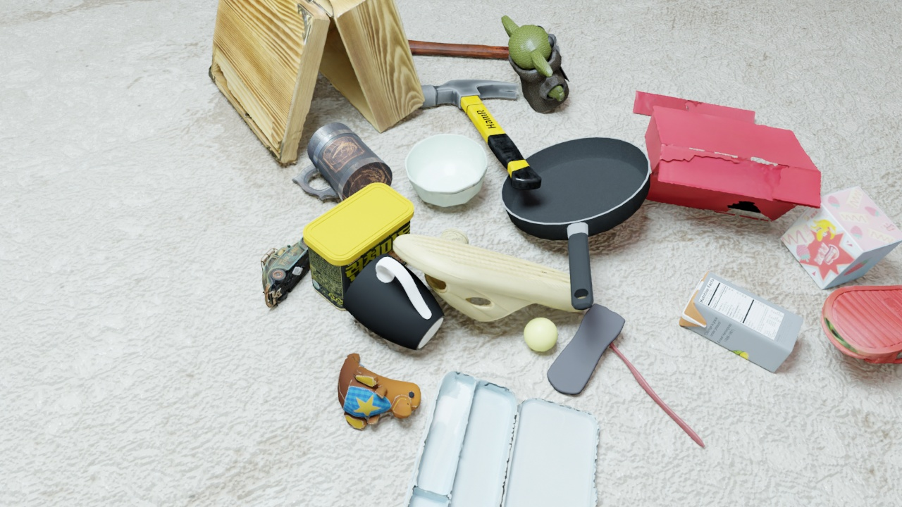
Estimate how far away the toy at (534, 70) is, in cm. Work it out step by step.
Opposite edges: (508, 16), (537, 111)
Real size ~ 16.5 cm
Size in the image = sqrt((537 - 508)**2 + (111 - 16)**2) = 99 px
Focal length ~ 650 px
Distance from the camera = focal length * real size / size in the image = 650 * 16.5 / 99 = 108.3 cm
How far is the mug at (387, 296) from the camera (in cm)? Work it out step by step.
Opposite edges: (359, 273), (434, 335)
Real size ~ 11.1 cm
Size in the image = sqrt((434 - 359)**2 + (335 - 273)**2) = 97 px
Distance from the camera = focal length * real size / size in the image = 650 * 11.1 / 97 = 74.4 cm
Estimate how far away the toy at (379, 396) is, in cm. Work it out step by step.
Opposite edges: (337, 392), (421, 392)
Real size ~ 9.2 cm
Size in the image = 421 - 337 = 84 px
Distance from the camera = focal length * real size / size in the image = 650 * 9.2 / 84 = 71.2 cm
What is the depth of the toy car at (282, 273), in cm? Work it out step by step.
Opposite edges: (273, 248), (273, 307)
Real size ~ 7.3 cm
Size in the image = 307 - 248 = 59 px
Distance from the camera = focal length * real size / size in the image = 650 * 7.3 / 59 = 80.4 cm
